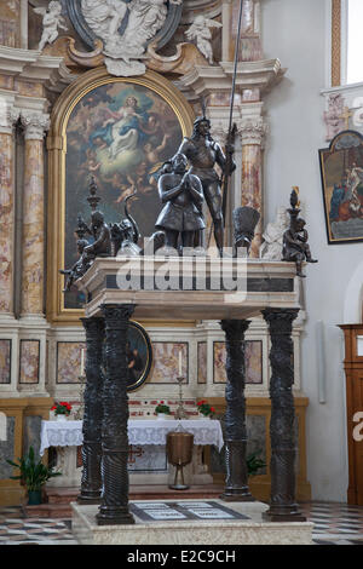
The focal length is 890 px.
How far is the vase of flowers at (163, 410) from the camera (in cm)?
1432.0
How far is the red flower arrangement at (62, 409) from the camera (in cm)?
1392.2
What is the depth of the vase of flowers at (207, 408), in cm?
1430.5
